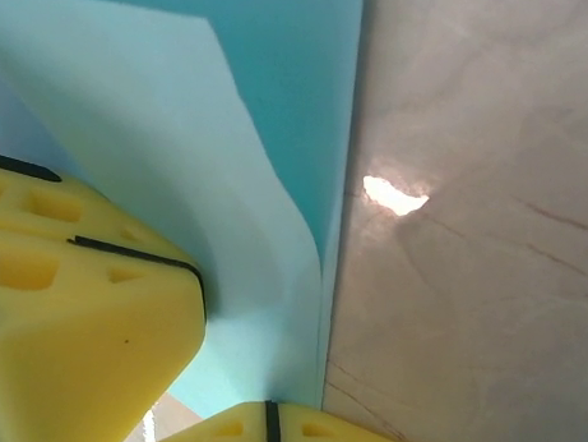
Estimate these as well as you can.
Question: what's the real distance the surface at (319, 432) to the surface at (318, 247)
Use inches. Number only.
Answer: 1.2

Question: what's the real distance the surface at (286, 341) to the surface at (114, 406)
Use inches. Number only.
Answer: 1.1

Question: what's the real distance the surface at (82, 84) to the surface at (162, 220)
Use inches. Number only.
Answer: 1.1

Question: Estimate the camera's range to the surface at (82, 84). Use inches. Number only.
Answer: 3.3

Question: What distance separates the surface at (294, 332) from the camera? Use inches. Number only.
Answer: 3.2

